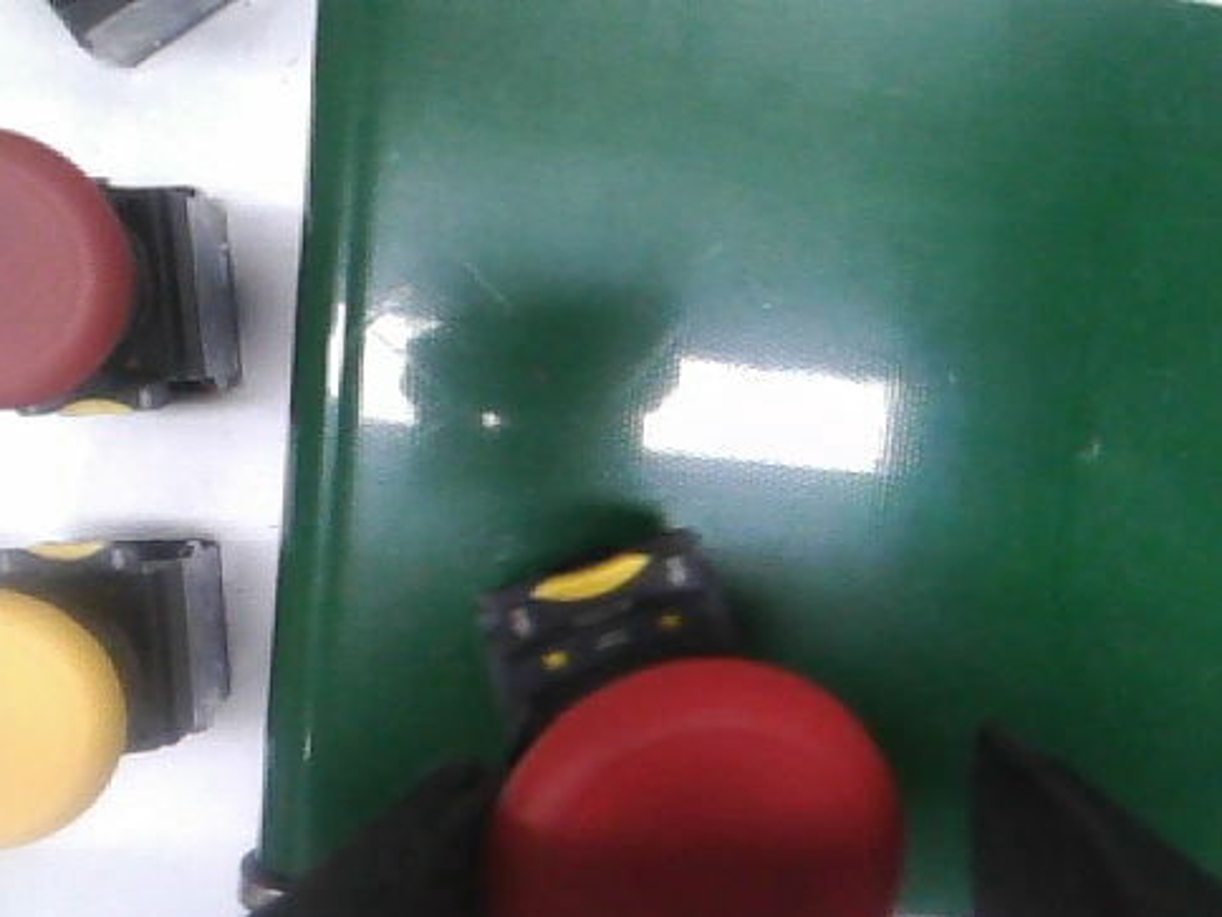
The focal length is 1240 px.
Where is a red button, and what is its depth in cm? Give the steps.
Location: (31, 251)
Endpoints: (35, 142), (35, 402)
Size in the image = 402 − 142 = 260 px
Real size ≈ 3.5 cm
Depth = focal length × real size ÷ size in the image = 1240 × 3.5 ÷ 260 = 16.7 cm
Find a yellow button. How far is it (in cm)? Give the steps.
Location: (26, 683)
Endpoints: (30, 599), (30, 839)
Size in the image = 839 − 599 = 240 px
Real size ≈ 3.5 cm
Depth = focal length × real size ÷ size in the image = 1240 × 3.5 ÷ 240 = 18.1 cm
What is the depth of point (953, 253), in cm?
19.1
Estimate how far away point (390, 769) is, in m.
0.190
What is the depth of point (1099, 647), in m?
0.203
